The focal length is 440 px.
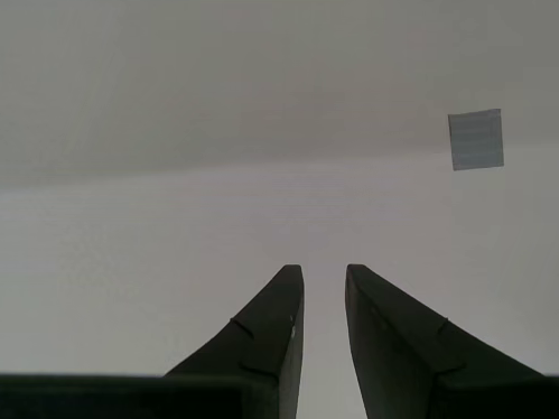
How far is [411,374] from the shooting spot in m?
0.064

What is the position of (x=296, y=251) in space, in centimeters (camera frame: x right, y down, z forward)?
(0.6, 1.6, 16.5)

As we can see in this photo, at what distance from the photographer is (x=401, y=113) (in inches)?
6.60

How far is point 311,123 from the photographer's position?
16.4 cm

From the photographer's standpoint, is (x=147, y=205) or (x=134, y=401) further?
(x=147, y=205)

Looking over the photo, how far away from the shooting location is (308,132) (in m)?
0.164

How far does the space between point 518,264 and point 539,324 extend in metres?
0.027

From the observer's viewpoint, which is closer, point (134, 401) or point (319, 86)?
point (134, 401)

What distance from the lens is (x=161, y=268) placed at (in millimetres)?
160

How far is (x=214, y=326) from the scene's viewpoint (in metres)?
0.163

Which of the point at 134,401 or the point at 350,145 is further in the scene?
the point at 350,145

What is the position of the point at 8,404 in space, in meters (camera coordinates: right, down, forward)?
(-0.021, 0.015, 0.034)

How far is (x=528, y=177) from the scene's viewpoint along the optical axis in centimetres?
17.5

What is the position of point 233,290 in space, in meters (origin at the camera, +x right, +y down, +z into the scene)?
(-0.017, 0.030, 0.163)

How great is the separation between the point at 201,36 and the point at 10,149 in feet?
0.254

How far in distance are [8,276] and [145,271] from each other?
52mm

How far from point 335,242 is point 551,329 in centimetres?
9.9

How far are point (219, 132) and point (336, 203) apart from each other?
2.00 inches

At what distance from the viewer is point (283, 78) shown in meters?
0.162

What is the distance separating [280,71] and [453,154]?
74mm

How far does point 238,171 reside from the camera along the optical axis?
16.2 cm
